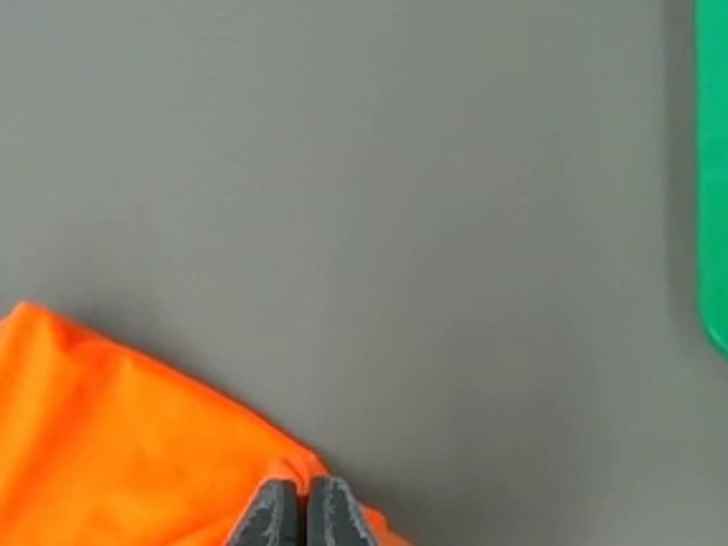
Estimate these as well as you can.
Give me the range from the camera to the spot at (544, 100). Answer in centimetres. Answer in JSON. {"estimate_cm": 39.9}
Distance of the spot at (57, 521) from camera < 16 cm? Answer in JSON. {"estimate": false}
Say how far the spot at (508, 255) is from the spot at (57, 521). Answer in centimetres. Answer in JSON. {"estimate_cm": 21.0}
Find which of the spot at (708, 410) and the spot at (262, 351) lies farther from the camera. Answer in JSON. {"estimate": "spot at (262, 351)"}
